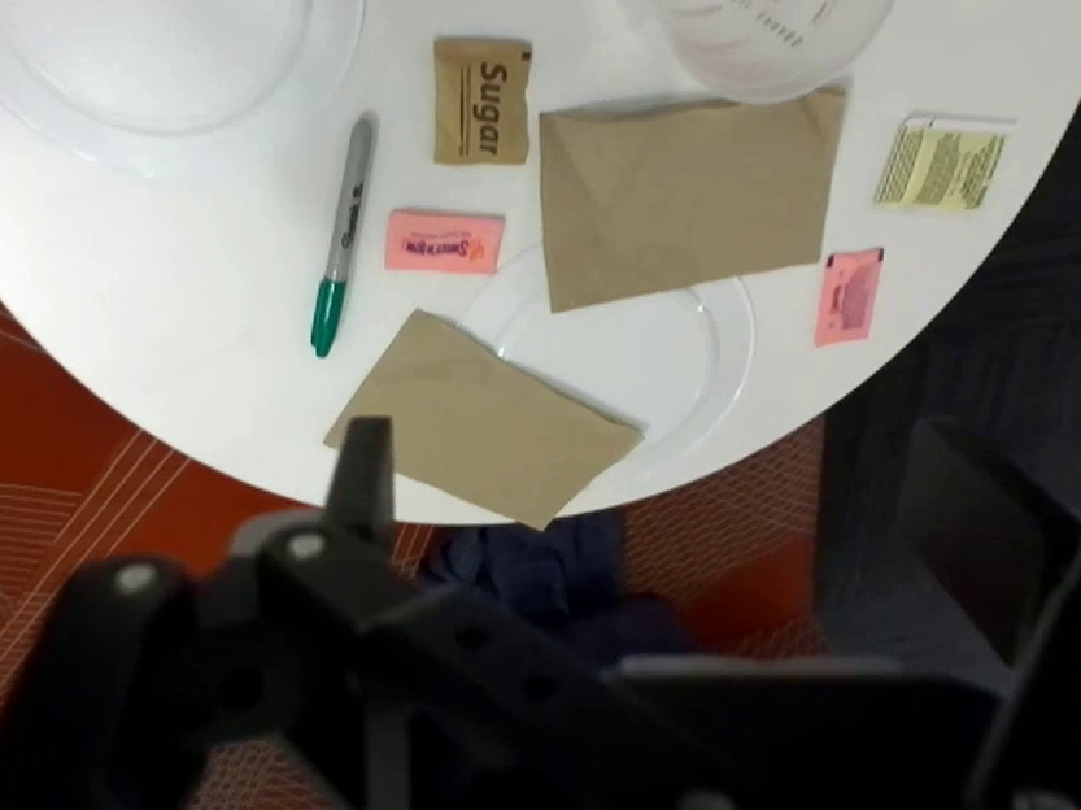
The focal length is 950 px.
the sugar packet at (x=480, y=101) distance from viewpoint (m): 0.470
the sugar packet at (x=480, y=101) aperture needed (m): 0.045
